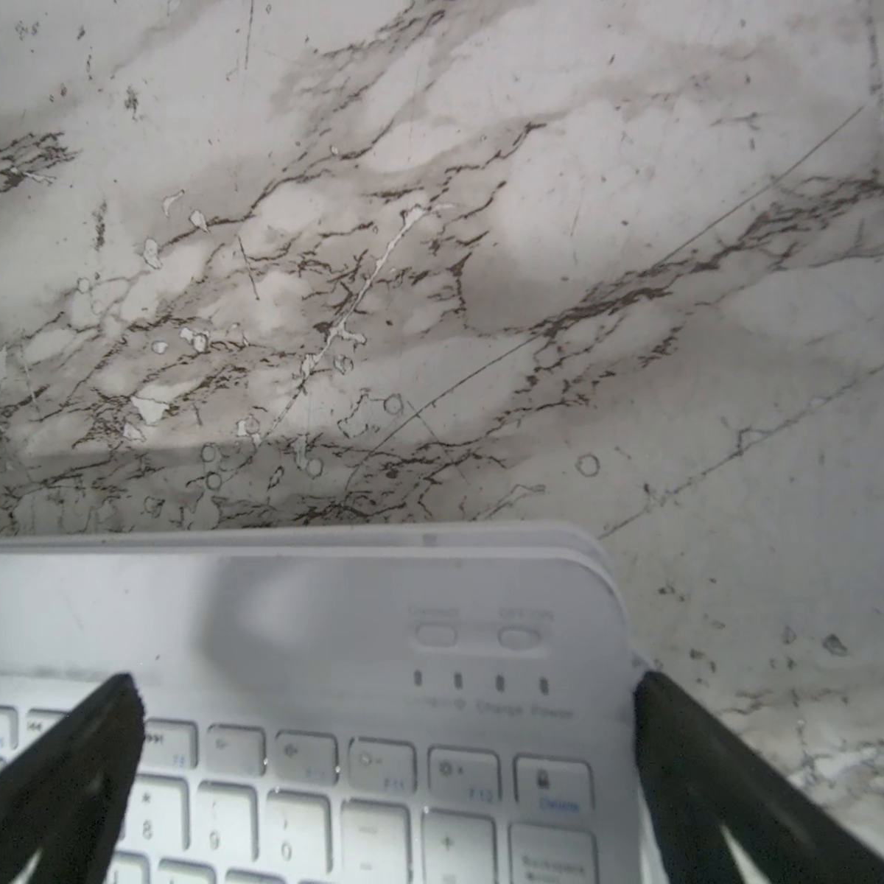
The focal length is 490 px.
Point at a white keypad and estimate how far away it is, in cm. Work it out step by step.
Position in the image: (380, 759)
Opposite edges: (349, 766), (415, 766)
Size in the image = 415 - 349 = 66 px
Actual size ≈ 1.3 cm
Depth = focal length × actual size / size in the image = 490 × 1.3 / 66 = 9.7 cm
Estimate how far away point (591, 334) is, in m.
0.134
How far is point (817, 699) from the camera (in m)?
0.119
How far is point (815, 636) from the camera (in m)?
0.119
